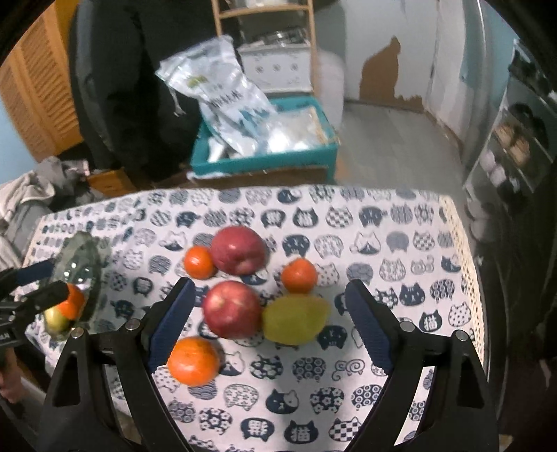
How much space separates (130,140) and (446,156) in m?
1.555

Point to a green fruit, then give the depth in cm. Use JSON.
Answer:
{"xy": [296, 318], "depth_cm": 21.3}

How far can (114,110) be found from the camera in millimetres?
409

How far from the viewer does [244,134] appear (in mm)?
518

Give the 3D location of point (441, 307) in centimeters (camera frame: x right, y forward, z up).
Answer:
(24.5, 21.6, -11.8)

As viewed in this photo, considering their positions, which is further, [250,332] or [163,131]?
[163,131]

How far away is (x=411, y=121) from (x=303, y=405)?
5.452 feet

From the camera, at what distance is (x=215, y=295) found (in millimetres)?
236

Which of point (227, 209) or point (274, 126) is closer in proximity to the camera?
point (227, 209)

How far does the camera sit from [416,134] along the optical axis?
105.8 cm

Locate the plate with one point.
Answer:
(84, 250)

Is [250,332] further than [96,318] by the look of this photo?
No

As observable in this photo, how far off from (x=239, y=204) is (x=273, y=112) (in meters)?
0.368

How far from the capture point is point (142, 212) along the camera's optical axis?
1.180ft

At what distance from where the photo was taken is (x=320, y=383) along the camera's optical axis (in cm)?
20.4

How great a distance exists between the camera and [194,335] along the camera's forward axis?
257 millimetres

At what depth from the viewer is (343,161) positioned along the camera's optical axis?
959mm

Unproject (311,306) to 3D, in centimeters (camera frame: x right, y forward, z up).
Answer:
(4.7, 22.2, -9.0)

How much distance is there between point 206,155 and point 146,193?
0.741 feet
